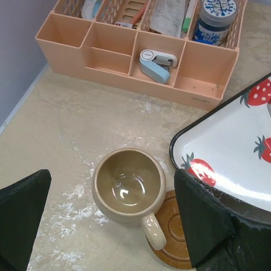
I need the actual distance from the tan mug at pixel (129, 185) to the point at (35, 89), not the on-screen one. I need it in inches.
10.5
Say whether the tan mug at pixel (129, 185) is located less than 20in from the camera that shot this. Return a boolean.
true
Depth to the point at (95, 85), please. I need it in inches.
16.8
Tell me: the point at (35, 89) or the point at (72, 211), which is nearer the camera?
point at (72, 211)
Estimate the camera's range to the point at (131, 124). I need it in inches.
15.5
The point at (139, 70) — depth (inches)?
15.9
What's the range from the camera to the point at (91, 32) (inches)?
14.6
